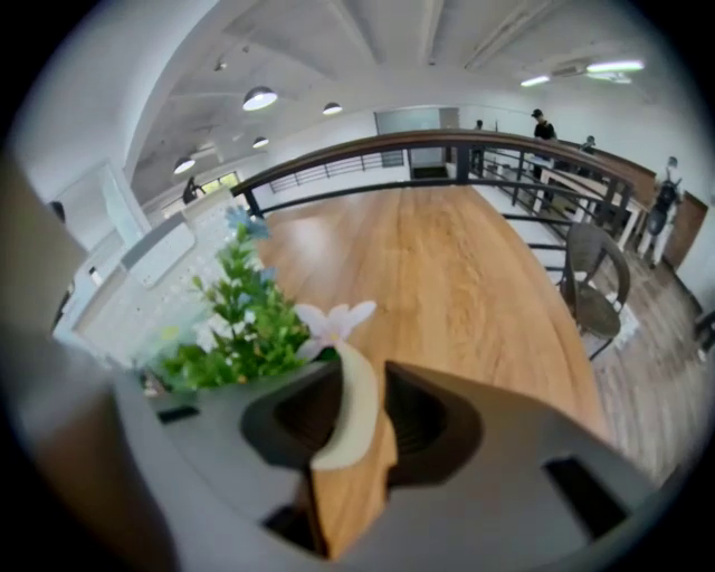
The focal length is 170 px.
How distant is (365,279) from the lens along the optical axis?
0.306 metres

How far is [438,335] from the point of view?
201 millimetres

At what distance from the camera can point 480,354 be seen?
168mm

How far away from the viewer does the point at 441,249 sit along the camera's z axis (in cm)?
31.9

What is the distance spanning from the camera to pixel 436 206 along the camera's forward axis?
472 mm

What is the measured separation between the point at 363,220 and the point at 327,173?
23.475 feet

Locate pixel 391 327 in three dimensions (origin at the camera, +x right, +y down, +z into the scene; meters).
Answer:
(0.044, 0.065, 0.226)

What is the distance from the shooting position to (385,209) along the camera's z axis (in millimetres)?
520

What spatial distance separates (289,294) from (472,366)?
33.1 centimetres

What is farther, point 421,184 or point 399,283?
point 421,184

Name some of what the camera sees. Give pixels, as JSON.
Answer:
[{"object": "pale stem", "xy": [355, 408]}, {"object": "foliage", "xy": [241, 325]}]

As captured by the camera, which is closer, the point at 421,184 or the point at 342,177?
the point at 421,184

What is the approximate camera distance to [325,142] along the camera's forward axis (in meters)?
5.277

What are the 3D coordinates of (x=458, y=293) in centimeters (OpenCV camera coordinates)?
(15.2, 1.9, 23.8)

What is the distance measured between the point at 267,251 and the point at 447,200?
0.620 metres

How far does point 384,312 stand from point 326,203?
2.115 feet

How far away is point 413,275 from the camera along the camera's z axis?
28.7cm

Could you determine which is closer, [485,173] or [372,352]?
[372,352]
